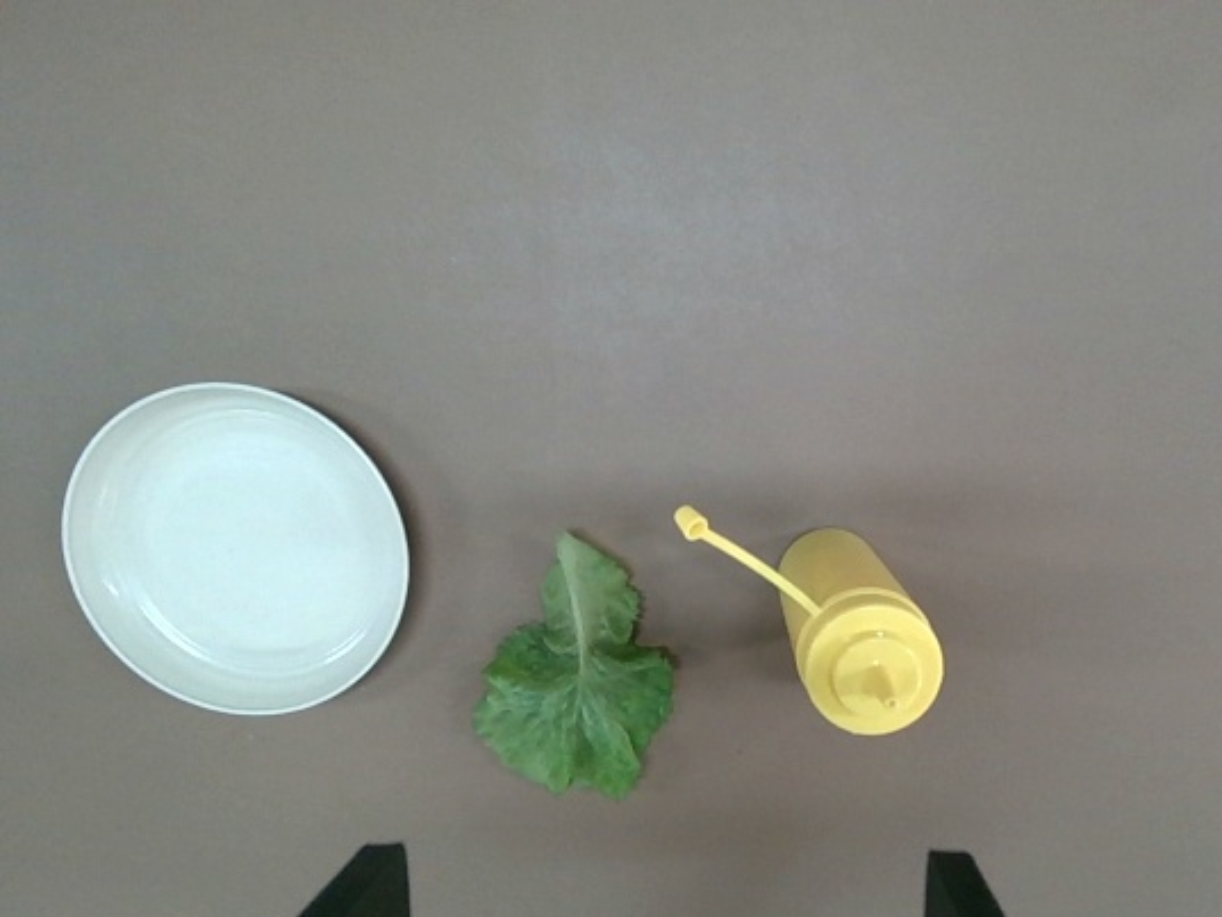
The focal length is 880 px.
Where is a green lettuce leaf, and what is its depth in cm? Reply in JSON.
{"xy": [581, 686], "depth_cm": 53.6}
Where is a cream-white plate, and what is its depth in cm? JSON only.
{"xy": [235, 549], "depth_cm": 53.0}
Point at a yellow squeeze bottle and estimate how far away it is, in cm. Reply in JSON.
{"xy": [863, 649], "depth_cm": 37.6}
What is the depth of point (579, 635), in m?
0.524
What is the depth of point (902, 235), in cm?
50.0
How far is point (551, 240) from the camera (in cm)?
49.7
